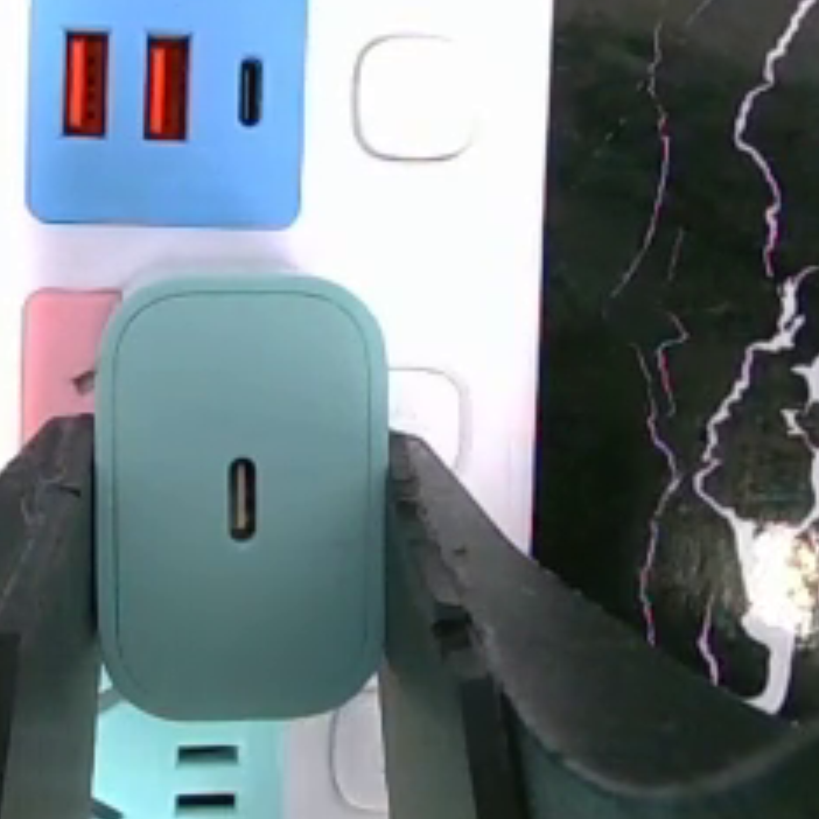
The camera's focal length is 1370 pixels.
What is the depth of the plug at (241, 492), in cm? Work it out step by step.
Real size ≈ 4.5 cm
Opposite edges: (241, 278), (241, 719)
Size in the image = 719 - 278 = 441 px
Distance = focal length × real size / size in the image = 1370 × 4.5 / 441 = 14.0 cm
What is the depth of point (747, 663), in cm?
21.7
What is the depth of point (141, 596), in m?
0.136
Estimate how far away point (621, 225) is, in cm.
21.0
